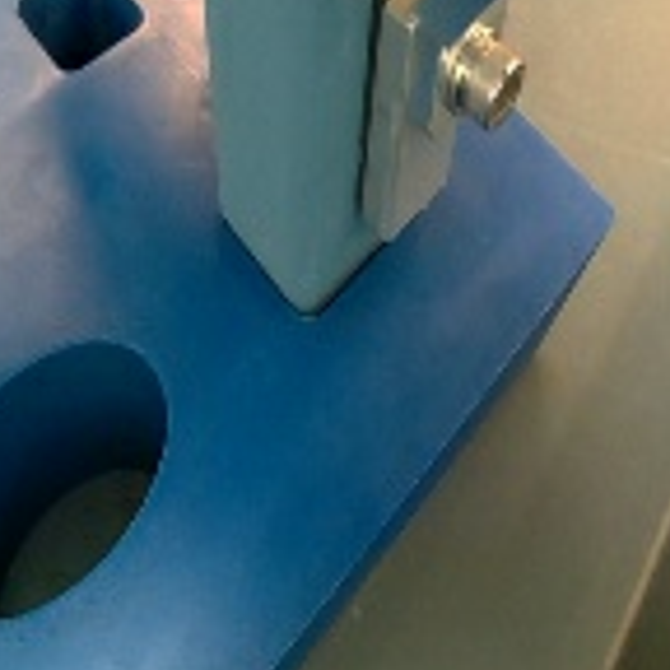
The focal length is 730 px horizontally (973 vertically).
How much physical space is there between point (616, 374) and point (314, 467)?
0.392ft

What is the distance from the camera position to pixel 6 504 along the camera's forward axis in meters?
0.162

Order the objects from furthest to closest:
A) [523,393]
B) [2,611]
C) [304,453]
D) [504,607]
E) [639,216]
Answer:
[639,216] → [523,393] → [504,607] → [2,611] → [304,453]

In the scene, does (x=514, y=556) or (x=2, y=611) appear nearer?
(x=2, y=611)

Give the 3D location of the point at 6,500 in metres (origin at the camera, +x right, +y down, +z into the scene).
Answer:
(-0.074, 0.028, 0.161)

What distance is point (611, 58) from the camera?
27.7 centimetres

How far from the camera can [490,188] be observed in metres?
0.178

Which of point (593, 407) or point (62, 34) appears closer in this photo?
point (62, 34)

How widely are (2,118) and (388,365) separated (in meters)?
0.097

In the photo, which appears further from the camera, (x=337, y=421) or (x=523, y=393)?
(x=523, y=393)

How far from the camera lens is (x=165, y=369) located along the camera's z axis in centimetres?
14.7

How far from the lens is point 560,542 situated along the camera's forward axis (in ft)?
0.657

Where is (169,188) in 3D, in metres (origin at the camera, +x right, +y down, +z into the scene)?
(-0.037, -0.025, 0.161)

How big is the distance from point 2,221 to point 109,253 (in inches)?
0.94

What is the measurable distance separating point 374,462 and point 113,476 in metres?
0.072

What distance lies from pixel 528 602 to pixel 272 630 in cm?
8.7

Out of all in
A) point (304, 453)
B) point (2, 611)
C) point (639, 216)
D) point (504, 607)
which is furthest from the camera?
point (639, 216)

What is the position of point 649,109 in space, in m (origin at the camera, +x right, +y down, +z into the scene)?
(0.115, -0.062, 0.269)

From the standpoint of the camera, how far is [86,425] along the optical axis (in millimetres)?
167

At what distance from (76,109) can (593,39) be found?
201 millimetres

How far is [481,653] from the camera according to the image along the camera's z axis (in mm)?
186

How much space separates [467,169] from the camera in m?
0.179

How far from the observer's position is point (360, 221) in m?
0.150
